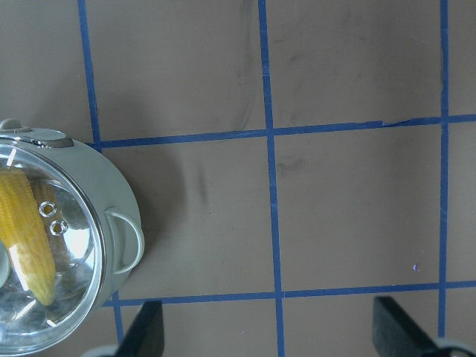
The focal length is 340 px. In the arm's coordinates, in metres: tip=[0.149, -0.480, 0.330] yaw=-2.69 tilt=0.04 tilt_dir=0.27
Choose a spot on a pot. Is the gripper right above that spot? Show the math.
Pot: pixel (123, 216)
Spot straight below the gripper: (259, 199)
Offset right in the picture ~ -0.146 m
Offset up in the picture ~ 0.003 m
Picture right, in the arm's axes = (cos(yaw), sin(yaw)) = (cos(-2.69), sin(-2.69)) = (-0.900, -0.436)
Picture up, in the arm's axes = (-sin(yaw), cos(yaw)) = (0.436, -0.900)
Move = offset right * picture right + offset up * picture up = -0.146 * (-0.900, -0.436) + 0.003 * (0.436, -0.900) = (0.133, 0.061) m
Goal = tip + move = (0.149, -0.480) + (0.133, 0.061) = (0.282, -0.419) m
Length of the move = sqrt(0.133**2 + 0.061**2) = 0.146 m
Lined up (within 0.02 m)? 0.146 >= 0.02, so no
